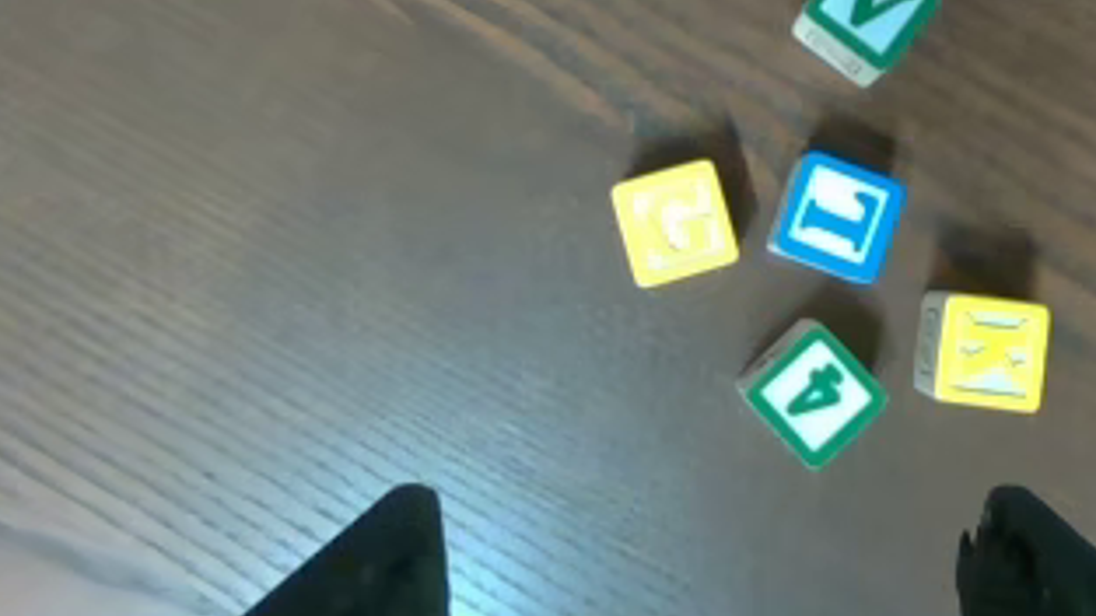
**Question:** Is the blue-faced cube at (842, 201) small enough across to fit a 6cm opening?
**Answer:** Yes.

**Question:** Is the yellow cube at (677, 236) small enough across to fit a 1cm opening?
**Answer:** No.

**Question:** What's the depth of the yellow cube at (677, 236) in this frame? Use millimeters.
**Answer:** About 321mm.

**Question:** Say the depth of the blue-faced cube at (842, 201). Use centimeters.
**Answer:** About 32.4cm.

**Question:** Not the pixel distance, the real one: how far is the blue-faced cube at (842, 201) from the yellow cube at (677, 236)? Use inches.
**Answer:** About 1.9in.

